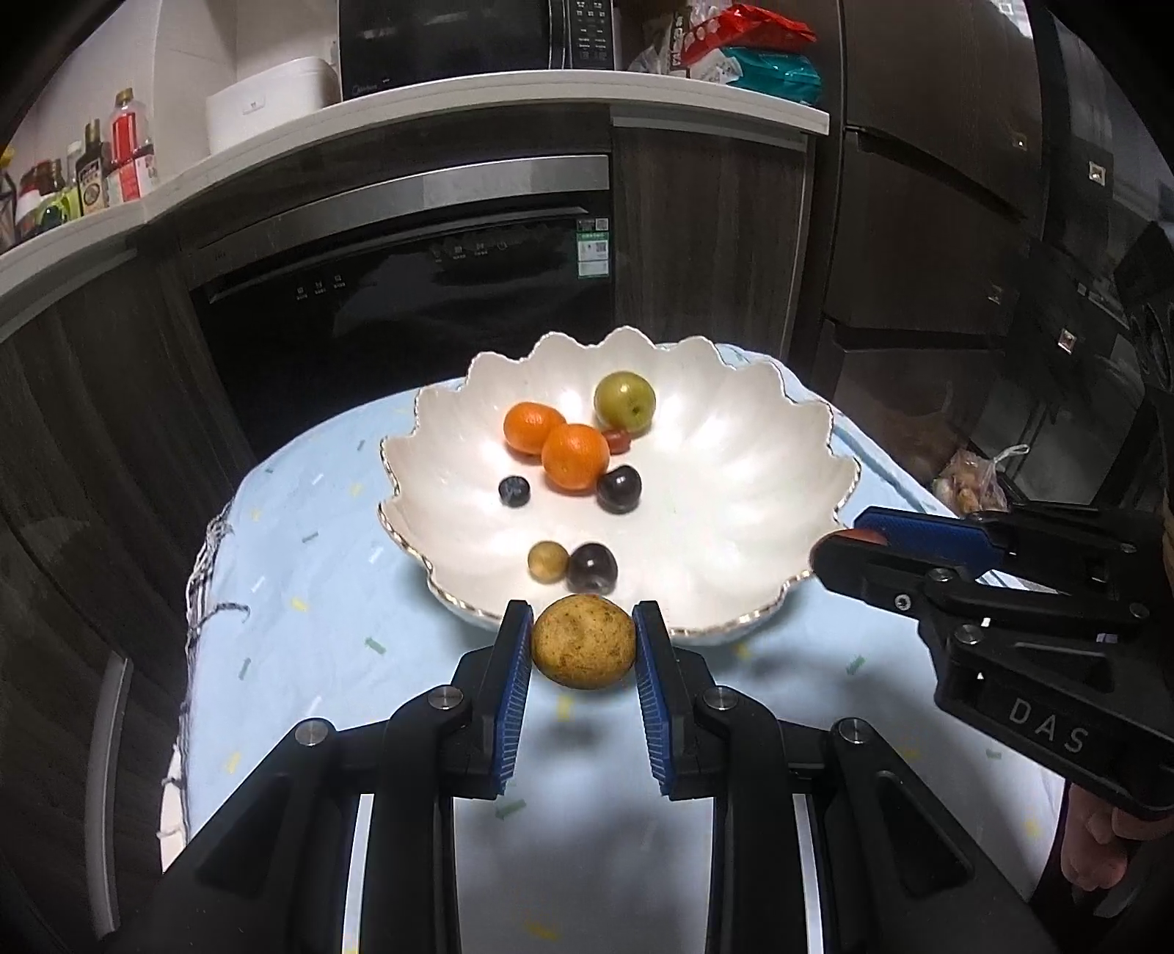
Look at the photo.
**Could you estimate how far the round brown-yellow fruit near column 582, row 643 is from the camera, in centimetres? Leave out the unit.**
10.4

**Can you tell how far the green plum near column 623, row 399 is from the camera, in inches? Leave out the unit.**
12.8

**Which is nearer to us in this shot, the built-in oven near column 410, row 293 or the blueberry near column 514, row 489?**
blueberry

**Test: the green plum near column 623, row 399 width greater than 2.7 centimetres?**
Yep.

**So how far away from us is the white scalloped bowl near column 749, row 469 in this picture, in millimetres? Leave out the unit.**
308

